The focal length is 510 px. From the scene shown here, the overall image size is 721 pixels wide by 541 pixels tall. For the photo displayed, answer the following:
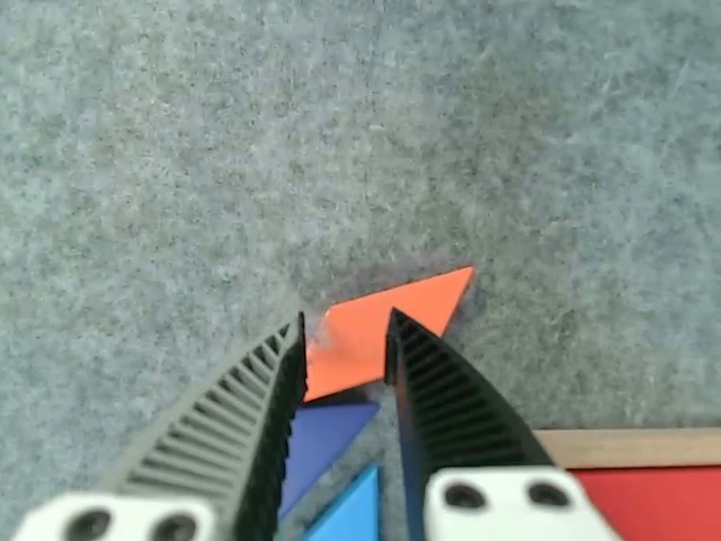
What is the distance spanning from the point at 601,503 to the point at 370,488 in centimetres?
7.2

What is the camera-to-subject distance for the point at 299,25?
6.89 inches

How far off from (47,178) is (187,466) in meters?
0.126

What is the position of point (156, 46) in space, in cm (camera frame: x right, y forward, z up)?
(-6.8, 17.1, 7.5)

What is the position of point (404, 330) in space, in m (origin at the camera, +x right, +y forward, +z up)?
(0.012, 0.125, -0.015)

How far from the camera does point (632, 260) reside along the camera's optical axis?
177mm

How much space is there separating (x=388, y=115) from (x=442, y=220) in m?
0.041

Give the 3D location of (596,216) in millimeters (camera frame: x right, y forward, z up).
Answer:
(83, 177, 19)

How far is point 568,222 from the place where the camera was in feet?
0.579

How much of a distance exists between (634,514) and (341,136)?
5.99 inches

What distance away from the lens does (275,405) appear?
98mm

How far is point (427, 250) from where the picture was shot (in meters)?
0.171

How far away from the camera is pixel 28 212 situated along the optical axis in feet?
0.531

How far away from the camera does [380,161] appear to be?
0.568ft

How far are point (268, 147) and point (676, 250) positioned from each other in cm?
14.6

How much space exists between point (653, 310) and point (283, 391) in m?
0.137

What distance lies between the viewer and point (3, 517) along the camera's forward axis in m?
0.154

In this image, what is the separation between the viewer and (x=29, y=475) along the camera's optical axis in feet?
0.511
